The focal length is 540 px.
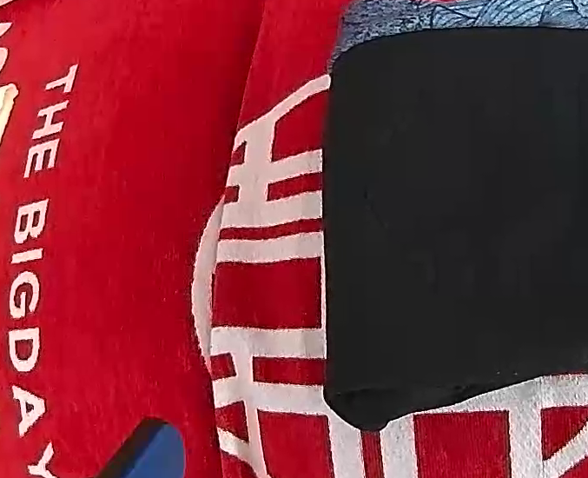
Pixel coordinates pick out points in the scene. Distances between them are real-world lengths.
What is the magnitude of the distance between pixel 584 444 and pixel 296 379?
168mm

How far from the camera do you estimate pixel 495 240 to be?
21.6 centimetres

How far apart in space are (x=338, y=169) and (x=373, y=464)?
164mm

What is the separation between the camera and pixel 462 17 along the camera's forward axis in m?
0.24

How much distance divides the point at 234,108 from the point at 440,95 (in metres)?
0.20

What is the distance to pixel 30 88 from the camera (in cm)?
44.1

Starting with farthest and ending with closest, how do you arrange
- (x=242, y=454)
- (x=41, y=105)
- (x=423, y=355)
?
(x=41, y=105), (x=242, y=454), (x=423, y=355)

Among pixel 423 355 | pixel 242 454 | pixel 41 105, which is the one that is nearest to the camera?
pixel 423 355

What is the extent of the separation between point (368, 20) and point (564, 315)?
6.85 inches

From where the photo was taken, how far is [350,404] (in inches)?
9.33

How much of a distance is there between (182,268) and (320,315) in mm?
105

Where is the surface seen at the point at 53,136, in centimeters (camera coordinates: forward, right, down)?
(41.0, -20.2, -8.4)

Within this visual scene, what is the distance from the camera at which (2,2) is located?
0.49m

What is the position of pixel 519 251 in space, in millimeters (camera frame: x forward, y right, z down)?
(211, 94, 5)

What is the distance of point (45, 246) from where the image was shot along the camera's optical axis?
379mm

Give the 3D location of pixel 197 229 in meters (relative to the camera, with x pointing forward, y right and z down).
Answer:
(0.364, -0.066, -0.007)

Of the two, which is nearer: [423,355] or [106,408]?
[423,355]

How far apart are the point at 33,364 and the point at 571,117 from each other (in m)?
0.38

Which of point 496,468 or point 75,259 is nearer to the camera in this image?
point 496,468

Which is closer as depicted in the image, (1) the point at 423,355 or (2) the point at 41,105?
(1) the point at 423,355

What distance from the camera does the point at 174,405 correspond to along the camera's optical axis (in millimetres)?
332

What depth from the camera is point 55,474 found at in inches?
13.61

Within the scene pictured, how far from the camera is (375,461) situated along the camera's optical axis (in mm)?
282
